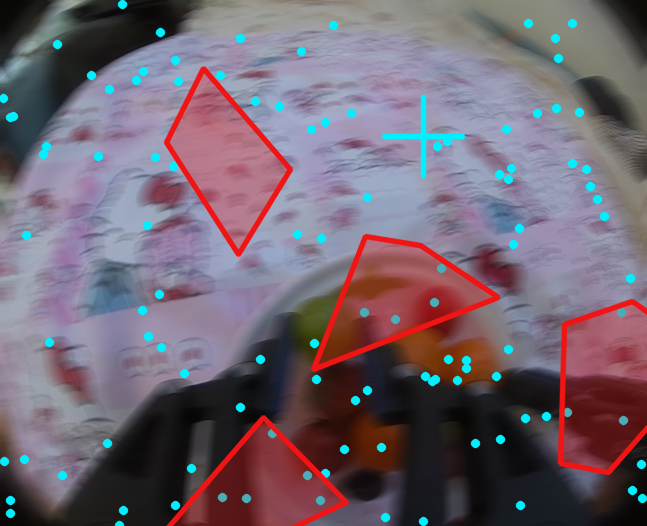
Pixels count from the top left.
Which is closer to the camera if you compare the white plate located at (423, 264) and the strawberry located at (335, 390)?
The strawberry, I think.
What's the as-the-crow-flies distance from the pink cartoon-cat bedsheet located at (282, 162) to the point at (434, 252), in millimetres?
Looks like 134 mm.
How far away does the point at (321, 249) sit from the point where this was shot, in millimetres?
Depth: 155 mm.
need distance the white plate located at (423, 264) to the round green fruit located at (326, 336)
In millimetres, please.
87 mm
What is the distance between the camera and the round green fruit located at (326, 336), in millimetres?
Depth: 101 mm.
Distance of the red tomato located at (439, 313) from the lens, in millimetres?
Its depth is about 136 mm.
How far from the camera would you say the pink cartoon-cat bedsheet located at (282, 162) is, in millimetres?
Its depth is about 187 mm.
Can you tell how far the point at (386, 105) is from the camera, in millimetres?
Somewhere near 245 mm.
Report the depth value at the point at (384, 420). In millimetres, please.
Roughly 63 mm from the viewpoint.
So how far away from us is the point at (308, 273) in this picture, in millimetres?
Looks like 138 mm.
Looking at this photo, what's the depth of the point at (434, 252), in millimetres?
I'd estimate 162 mm.
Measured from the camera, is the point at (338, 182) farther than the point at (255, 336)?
yep
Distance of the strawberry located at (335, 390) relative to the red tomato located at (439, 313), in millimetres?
I get 76 mm.
